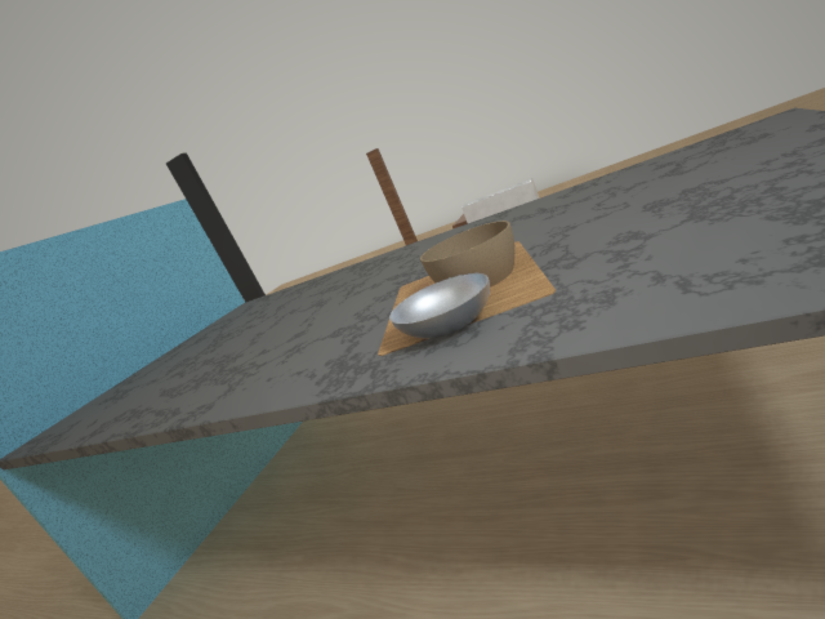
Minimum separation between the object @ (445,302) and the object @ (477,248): 1.4 cm
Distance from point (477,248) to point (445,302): 10.3 cm
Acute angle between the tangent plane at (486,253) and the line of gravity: 6 deg
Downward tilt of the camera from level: 17 deg
